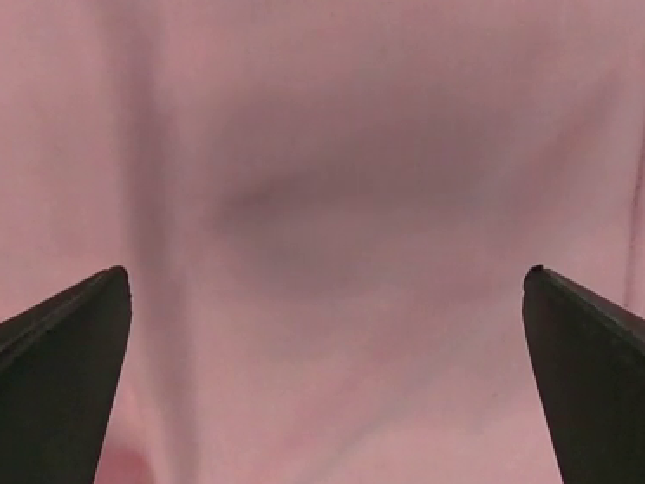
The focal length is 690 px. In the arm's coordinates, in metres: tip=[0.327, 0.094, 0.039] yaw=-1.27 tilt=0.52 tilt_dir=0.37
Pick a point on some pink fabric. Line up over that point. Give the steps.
Pink fabric: pixel (326, 52)
Where the gripper would land: (331, 230)
Gap right in the image ≈ -0.001 m
Gap up in the image ≈ 0.046 m
Image right, in the arm's axes = (cos(yaw), sin(yaw)) = (cos(-1.27), sin(-1.27)) = (0.296, -0.955)
Image up, in the arm's axes = (-sin(yaw), cos(yaw)) = (0.955, 0.296)
Move = gap right * image right + gap up * image up = -0.001 * (0.296, -0.955) + 0.046 * (0.955, 0.296) = (0.044, 0.015) m
New position = tip + move = (0.327, 0.094) + (0.044, 0.015) = (0.371, 0.109) m
Distance to move = sqrt(0.044^2 + 0.015^2) = 0.046 m
Lined up before the move (within 0.02 m)? 0.046 >= 0.02, so no
